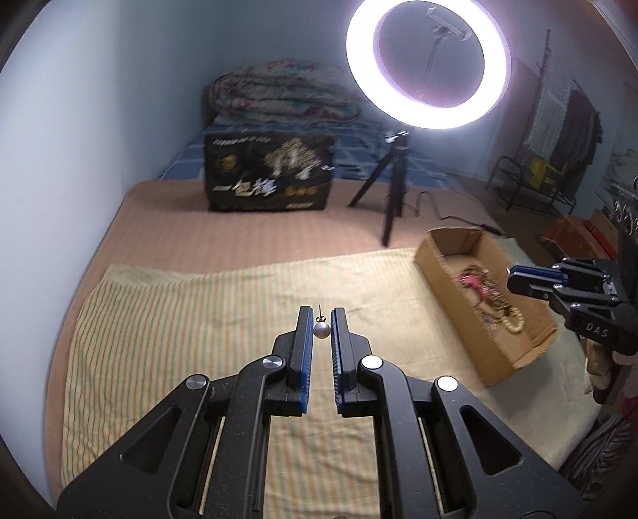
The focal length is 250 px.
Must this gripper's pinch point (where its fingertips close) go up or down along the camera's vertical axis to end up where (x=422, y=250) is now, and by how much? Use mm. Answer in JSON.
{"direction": "up", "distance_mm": 38}

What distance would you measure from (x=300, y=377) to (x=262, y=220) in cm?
38.2

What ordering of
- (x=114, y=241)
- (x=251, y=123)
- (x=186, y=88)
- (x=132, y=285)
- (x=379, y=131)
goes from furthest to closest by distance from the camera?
(x=379, y=131)
(x=251, y=123)
(x=186, y=88)
(x=114, y=241)
(x=132, y=285)

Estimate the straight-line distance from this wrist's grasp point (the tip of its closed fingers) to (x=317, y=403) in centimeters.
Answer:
14.9

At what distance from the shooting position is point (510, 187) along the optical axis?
75.60 inches

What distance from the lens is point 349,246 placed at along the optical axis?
41.2 cm

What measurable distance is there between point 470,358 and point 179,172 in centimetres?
76.6

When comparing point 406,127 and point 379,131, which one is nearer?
point 406,127

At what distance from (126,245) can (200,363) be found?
26.2 cm

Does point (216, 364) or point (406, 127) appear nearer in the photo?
point (216, 364)

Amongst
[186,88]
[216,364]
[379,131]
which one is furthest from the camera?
[379,131]

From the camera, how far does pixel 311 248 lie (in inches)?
15.54

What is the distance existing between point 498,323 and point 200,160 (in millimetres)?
833

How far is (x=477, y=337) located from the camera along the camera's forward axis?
0.252 m

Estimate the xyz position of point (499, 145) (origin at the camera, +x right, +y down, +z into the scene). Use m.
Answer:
(1.668, -0.982, 1.660)

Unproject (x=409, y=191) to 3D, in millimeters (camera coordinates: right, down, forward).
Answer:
(239, -162, 612)

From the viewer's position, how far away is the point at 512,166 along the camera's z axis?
1.659m

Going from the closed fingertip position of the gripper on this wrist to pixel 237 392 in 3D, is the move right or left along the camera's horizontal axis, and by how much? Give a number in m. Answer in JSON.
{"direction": "left", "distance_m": 0.024}

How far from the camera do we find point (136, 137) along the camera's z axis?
1.352 feet

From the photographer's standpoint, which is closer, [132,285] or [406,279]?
[132,285]

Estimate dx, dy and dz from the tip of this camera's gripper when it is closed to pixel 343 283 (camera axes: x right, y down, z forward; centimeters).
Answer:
(3.3, 0.9, 21.4)

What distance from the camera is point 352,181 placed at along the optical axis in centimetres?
60.9

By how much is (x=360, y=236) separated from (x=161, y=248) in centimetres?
34.4

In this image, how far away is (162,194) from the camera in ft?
1.449

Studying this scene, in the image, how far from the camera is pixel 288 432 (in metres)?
0.191

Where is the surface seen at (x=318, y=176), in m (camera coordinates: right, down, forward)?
(-0.002, -0.137, 0.430)

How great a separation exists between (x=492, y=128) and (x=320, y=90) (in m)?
1.667
